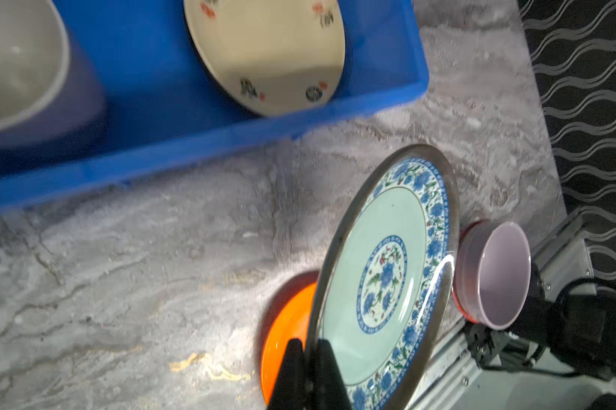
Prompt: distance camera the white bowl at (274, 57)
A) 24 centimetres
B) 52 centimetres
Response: A)

